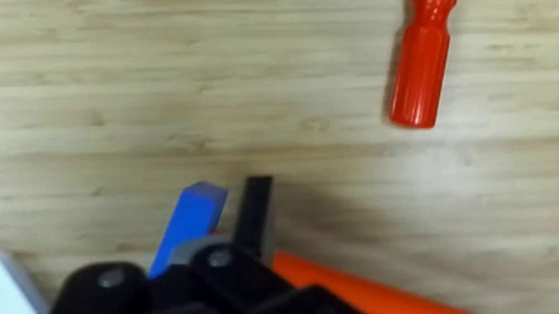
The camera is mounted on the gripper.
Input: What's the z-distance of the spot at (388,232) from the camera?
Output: 33.2 cm
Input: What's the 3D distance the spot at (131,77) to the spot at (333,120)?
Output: 11.0 cm
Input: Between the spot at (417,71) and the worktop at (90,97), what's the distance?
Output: 17.3 cm
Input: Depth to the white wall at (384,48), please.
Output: I can't answer that: there isn't a white wall in the photo.
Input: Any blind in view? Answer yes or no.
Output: no
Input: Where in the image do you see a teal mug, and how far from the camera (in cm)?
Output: This photo doesn't show any teal mug.
